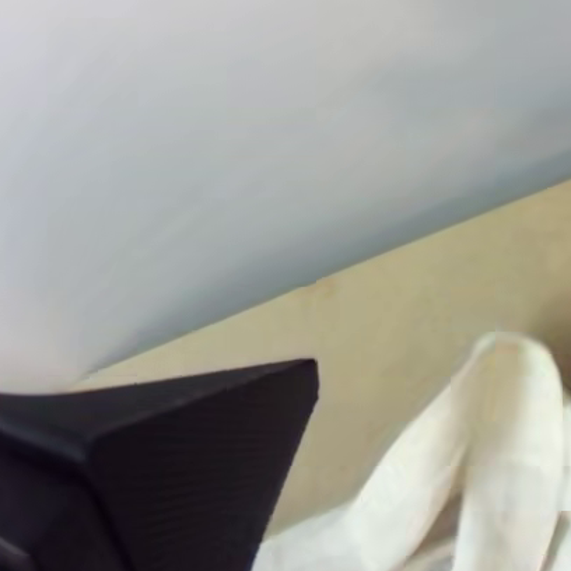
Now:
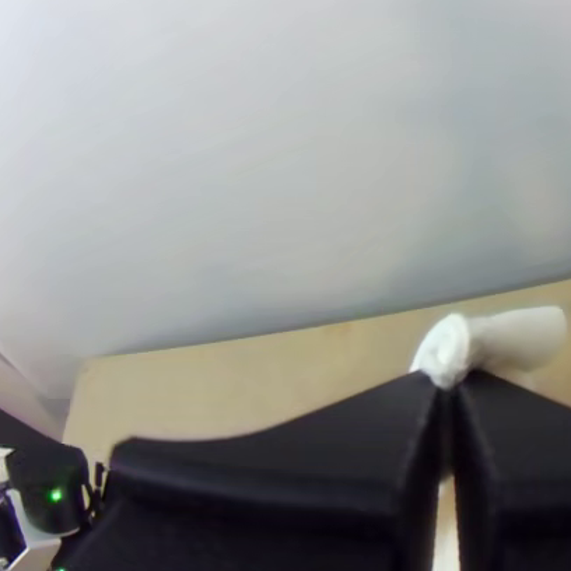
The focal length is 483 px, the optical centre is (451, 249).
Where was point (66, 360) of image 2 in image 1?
[59, 386]
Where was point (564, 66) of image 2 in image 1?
out of view
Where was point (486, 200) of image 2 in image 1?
[510, 11]
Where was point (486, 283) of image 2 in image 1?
[544, 170]
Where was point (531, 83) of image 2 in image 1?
out of view
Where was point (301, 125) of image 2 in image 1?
out of view
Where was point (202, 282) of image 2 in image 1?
[130, 259]
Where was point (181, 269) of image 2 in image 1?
[98, 249]
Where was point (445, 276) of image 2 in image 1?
[474, 169]
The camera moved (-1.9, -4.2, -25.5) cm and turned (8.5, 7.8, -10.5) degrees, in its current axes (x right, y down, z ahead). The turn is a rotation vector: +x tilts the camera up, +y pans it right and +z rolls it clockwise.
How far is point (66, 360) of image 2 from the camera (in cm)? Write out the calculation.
In image 1: (59, 386)
Lens distortion: too large to triangulate
Depth ≈ 73.5 cm
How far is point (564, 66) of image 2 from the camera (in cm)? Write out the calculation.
In image 1: out of view, so can't triangulate
Depth ≈ 41.9 cm
